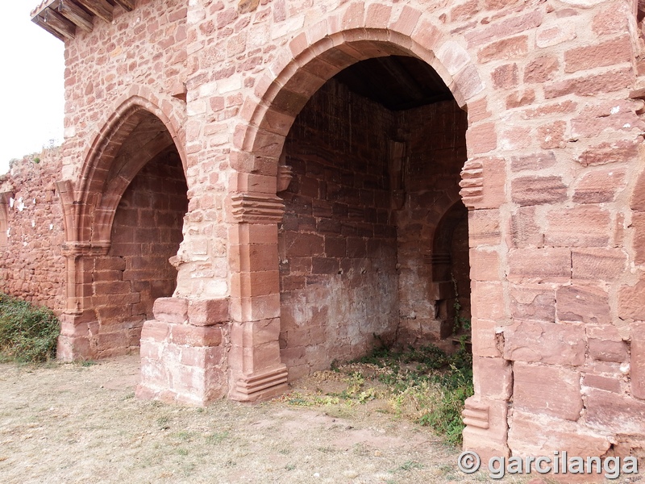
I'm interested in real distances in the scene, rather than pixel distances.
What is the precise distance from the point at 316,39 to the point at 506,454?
3391 mm

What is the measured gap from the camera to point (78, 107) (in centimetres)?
753

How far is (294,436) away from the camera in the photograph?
3729mm

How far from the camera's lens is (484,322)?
3.10 metres

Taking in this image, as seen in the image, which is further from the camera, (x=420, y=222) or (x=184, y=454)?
(x=420, y=222)

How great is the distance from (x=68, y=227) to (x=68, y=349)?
187 cm

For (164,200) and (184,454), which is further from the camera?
(164,200)

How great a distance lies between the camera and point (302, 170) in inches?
220

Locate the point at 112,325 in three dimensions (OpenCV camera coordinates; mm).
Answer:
(-3350, 1331, 7758)

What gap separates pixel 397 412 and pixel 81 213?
5.80 metres

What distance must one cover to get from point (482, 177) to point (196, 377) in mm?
3064

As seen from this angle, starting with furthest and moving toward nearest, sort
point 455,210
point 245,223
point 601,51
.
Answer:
1. point 455,210
2. point 245,223
3. point 601,51

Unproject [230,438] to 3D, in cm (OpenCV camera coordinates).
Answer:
(-70, 149, 370)

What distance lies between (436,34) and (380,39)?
0.55 metres

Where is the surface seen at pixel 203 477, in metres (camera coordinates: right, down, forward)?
(-0.75, 1.48, 3.07)

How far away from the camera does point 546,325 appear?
2873mm

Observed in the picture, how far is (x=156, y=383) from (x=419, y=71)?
5.00m

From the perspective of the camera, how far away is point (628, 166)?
8.66 feet

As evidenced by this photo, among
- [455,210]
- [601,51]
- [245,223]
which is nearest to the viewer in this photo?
[601,51]

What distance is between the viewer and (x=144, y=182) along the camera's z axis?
26.6 feet

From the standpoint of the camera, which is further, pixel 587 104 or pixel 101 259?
pixel 101 259

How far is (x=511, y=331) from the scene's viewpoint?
299 centimetres

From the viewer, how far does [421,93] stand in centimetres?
698
